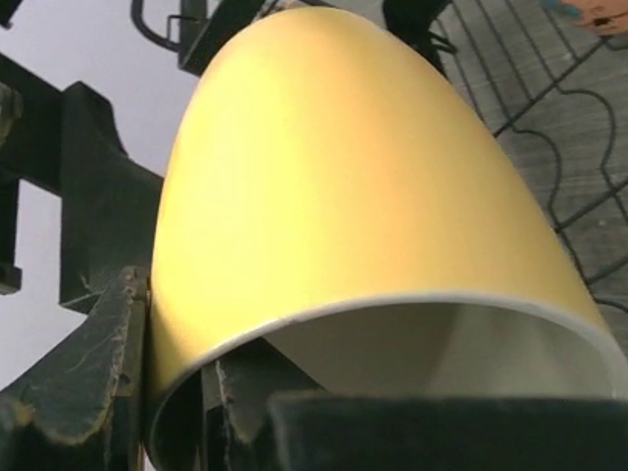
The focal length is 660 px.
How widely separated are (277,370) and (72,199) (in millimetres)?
175

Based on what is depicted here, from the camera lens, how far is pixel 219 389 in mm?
84

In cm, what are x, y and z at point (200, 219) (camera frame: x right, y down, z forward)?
(-1.9, -0.3, 10.9)

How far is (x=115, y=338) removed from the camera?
9.9cm

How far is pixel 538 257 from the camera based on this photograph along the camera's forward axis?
0.346 ft

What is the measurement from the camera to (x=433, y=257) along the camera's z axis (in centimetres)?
9.5

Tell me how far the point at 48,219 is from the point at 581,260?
632 millimetres

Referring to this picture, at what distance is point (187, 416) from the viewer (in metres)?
0.116

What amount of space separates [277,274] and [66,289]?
0.160 metres

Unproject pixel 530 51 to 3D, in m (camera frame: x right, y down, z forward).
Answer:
(0.141, -0.124, 0.470)

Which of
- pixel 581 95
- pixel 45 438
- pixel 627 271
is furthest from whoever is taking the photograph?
pixel 581 95

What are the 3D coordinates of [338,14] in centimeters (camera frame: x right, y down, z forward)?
(0.5, -5.1, 15.4)

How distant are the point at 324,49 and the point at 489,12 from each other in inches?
16.58

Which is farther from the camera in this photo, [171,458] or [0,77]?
[0,77]

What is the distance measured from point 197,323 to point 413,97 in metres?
0.058

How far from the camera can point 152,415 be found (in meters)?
0.102

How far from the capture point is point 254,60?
0.137 m

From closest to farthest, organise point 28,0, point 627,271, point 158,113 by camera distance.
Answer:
point 627,271, point 28,0, point 158,113

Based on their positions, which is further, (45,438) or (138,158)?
(138,158)

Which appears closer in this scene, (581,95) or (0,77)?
(0,77)

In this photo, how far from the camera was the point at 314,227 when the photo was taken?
99mm

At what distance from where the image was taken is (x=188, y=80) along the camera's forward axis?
2.979ft

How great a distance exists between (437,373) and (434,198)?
0.061 m
